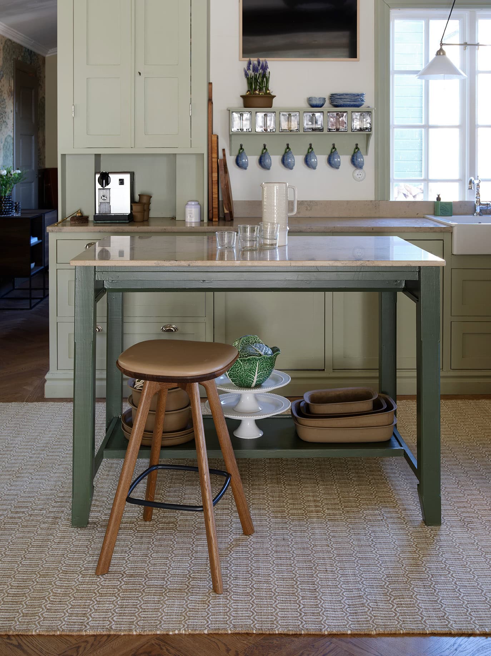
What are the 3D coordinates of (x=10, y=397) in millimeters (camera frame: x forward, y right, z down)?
(4133, -1380, 405)

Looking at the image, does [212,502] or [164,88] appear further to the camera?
[164,88]

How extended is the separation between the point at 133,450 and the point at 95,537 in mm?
437

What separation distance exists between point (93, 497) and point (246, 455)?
63 centimetres

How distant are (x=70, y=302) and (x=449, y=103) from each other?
2.84 meters

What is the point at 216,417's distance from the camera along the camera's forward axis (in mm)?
2316

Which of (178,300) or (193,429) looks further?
(178,300)

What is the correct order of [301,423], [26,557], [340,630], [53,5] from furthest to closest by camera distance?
[53,5]
[301,423]
[26,557]
[340,630]

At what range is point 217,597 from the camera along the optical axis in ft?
6.79

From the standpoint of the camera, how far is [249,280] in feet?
8.14

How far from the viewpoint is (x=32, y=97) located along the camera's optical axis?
869 cm

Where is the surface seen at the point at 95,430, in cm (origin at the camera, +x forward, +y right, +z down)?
(359, -76, 52)

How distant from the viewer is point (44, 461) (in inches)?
123

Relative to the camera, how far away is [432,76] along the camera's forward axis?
172 inches

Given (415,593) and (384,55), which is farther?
(384,55)

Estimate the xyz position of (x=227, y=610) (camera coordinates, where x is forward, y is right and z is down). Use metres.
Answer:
(2.01, -0.05, 0.80)

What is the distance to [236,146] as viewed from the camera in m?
4.61

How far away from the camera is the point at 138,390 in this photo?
112 inches

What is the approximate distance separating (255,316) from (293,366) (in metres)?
0.38

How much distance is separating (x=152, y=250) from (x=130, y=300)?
1.40m

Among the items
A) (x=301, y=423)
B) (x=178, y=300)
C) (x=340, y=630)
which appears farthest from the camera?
(x=178, y=300)

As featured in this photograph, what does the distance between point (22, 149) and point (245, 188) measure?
4598mm

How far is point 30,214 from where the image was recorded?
276 inches
